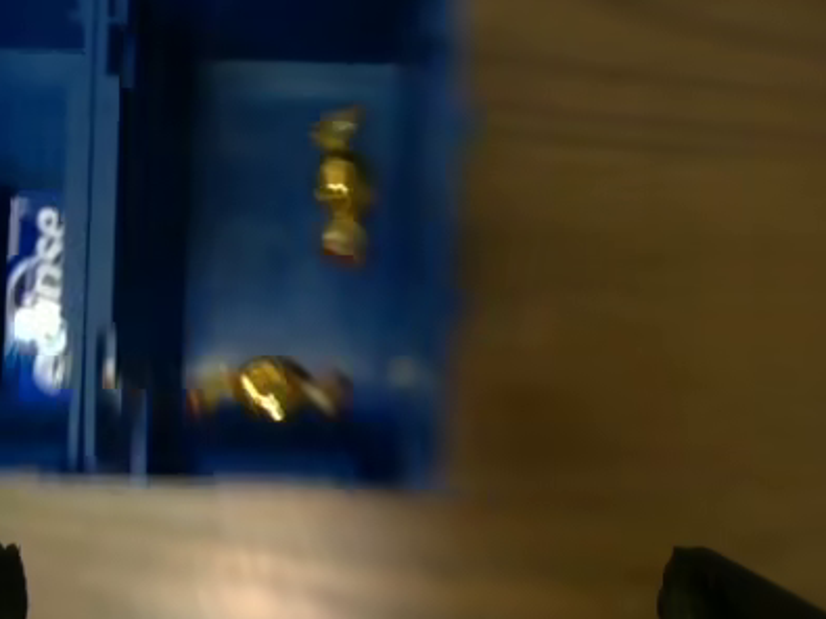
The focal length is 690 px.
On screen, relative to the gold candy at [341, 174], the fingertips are lower.
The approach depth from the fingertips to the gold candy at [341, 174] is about 184 millimetres.
